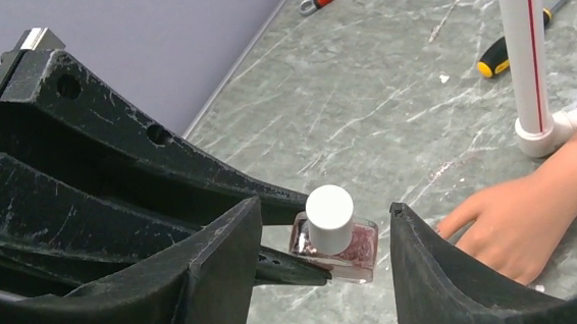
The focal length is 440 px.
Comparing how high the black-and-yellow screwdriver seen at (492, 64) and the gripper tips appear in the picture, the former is higher.
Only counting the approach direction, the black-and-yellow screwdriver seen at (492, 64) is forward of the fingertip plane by 31 centimeters.
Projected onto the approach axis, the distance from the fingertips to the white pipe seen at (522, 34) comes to 17 centimeters.
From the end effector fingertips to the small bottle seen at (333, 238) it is 1 centimeter.
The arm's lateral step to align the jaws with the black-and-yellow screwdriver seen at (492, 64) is 17 centimeters to the right.
